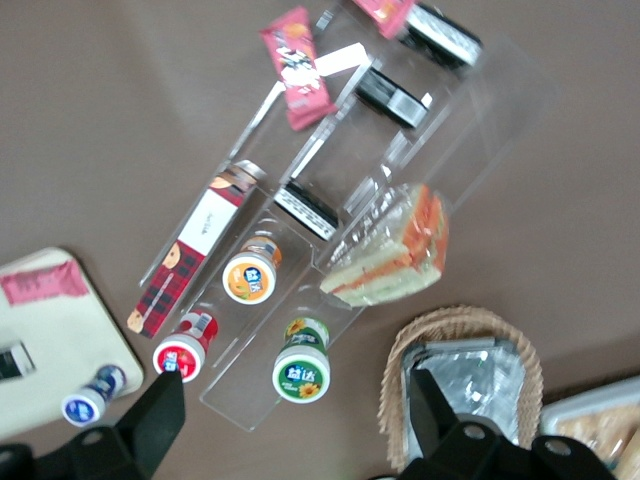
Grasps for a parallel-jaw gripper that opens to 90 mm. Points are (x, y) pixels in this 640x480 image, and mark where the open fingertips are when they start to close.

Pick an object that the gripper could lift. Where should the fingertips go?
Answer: [[373, 122], [402, 79]]

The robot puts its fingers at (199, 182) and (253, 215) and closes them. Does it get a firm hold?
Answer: No

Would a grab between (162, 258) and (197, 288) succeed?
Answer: No

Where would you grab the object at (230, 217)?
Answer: [[170, 241], [213, 269]]

